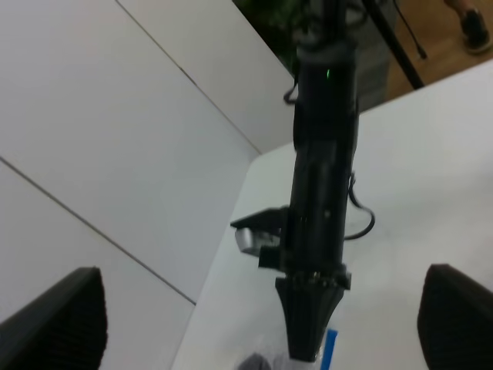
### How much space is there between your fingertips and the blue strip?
It measures 0.384m.

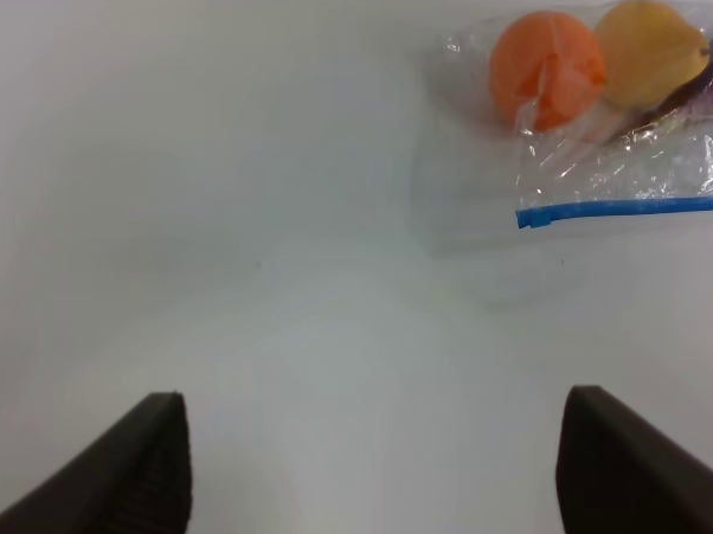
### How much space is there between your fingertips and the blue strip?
It measures 0.434m.

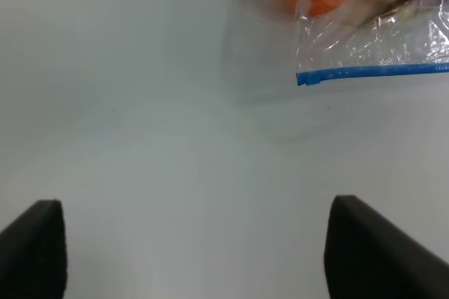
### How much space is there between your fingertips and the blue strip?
It measures 0.355m.

